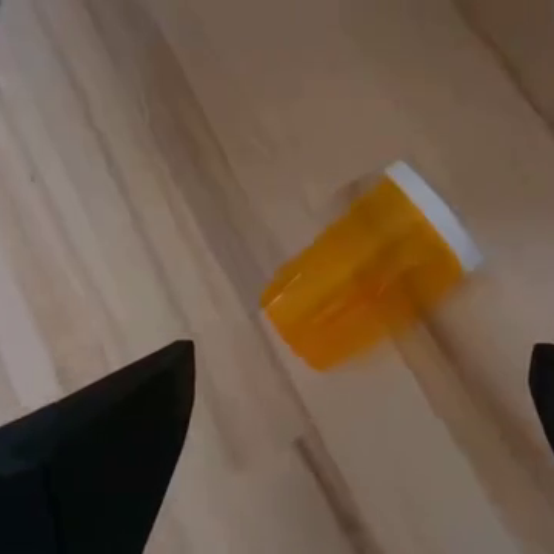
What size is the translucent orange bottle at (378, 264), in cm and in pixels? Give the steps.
Real size ≈ 6.7 cm
Opposite edges: (291, 345), (444, 205)
Size in pixels = √((444 − 291)² + (345 − 205)²) = 207 px
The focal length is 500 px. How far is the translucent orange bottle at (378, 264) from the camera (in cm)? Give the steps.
Distance from the camera = focal length × real size ÷ size in pixels = 500 × 6.7 ÷ 207 = 16.2 cm
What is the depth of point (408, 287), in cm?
17.0
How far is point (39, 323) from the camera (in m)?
0.227
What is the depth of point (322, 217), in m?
0.203
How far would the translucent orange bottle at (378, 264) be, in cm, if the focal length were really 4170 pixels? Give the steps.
Distance from the camera = focal length × real size ÷ size in pixels = 4170 × 6.7 ÷ 207 = 135.0 cm
